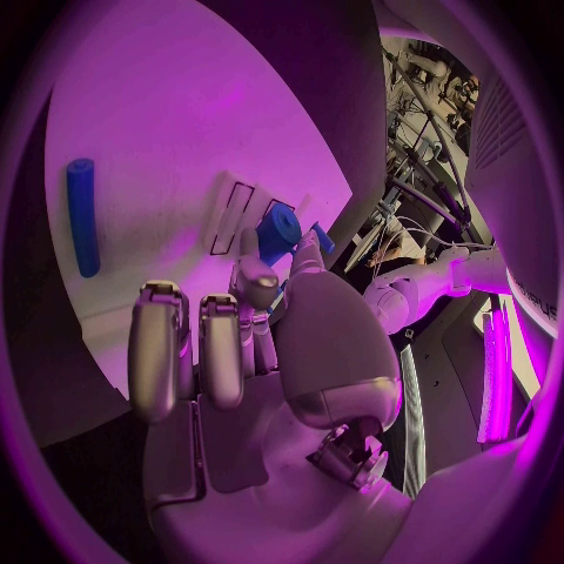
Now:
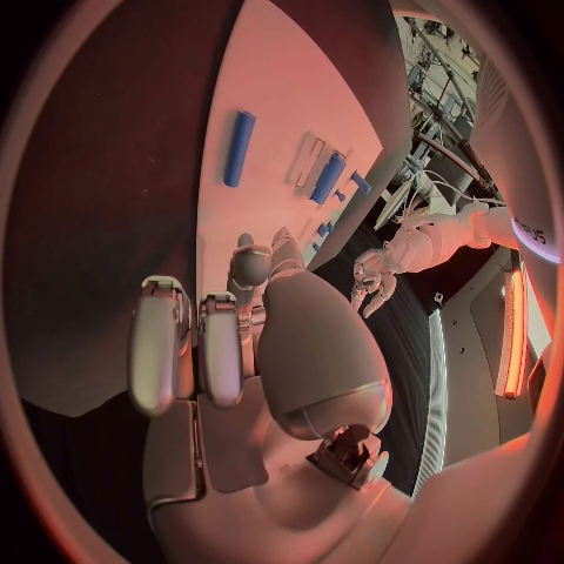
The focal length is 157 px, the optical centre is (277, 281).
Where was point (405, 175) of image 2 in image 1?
[376, 219]
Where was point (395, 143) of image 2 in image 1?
[367, 188]
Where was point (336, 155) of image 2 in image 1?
[277, 209]
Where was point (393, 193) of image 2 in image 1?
[363, 236]
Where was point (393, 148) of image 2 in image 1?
[364, 194]
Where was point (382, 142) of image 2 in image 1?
[352, 188]
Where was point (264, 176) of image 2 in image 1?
[159, 249]
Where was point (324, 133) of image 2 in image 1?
[260, 176]
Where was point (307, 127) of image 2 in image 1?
[223, 168]
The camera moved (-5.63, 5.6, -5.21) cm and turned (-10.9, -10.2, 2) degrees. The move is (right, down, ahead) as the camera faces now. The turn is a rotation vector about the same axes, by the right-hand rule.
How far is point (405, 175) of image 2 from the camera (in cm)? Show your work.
Match in image 1: (376, 219)
Lens distortion: too large to triangulate
Depth ≈ 115.8 cm
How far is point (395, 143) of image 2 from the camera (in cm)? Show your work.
Match in image 1: (367, 188)
Lens distortion: too large to triangulate
Depth ≈ 31.1 cm
